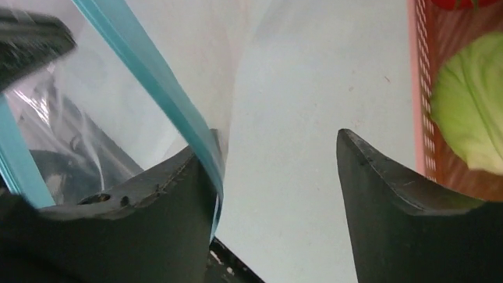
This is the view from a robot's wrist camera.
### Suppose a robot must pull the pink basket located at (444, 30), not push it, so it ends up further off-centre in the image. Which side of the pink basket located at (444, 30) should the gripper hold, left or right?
right

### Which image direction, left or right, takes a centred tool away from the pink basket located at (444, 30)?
left

